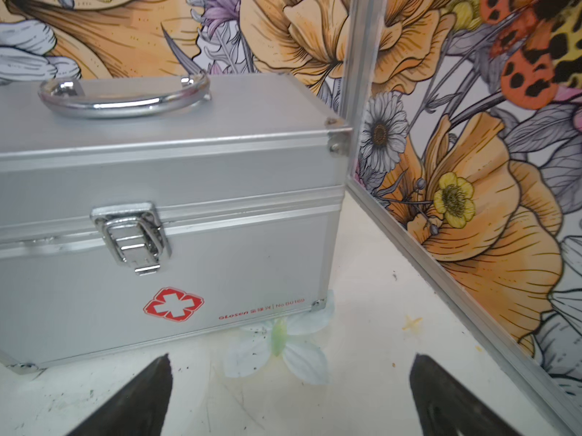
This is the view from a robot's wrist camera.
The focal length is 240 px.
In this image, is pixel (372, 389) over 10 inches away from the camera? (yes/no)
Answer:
No.
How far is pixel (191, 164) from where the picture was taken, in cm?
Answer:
12.6 centimetres.
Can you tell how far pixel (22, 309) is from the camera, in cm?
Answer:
Somewhere near 15.1 centimetres.
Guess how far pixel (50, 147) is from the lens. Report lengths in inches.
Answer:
The camera is 4.5 inches from pixel (50, 147).
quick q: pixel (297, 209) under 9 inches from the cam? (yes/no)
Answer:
Yes.
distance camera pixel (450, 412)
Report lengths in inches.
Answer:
It's roughly 2.7 inches from the lens.
